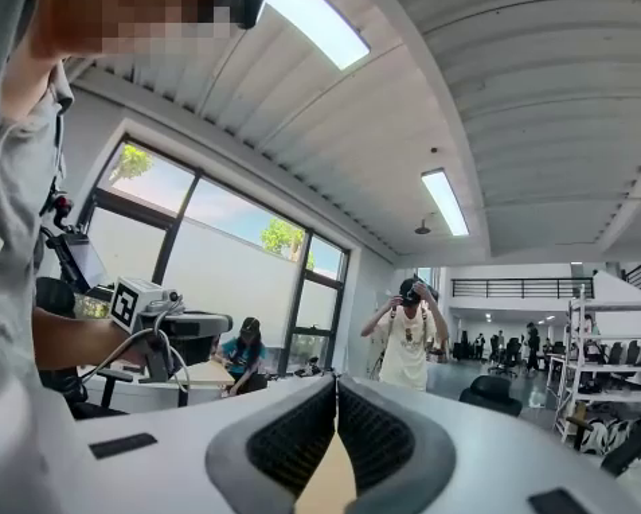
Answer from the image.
Q: Say which is nearer to the lens: point x=346, y=306 or point x=336, y=147.
A: Point x=336, y=147
Q: Does the camera see point x=371, y=201 from a shorter distance than point x=359, y=304? Yes or no?
A: Yes
Q: the depth at point x=321, y=105?
A: Approximately 4.8 ft
Q: Checking: how far is point x=428, y=324 from my camera right now?
A: Approximately 4.3 ft
Q: need distance point x=321, y=105 to point x=359, y=304
A: Approximately 9.0 ft
Q: please estimate depth for point x=160, y=342
A: Approximately 0.8 ft
Q: How much is the distance from point x=336, y=147 to point x=160, y=342?
A: Approximately 6.7 ft
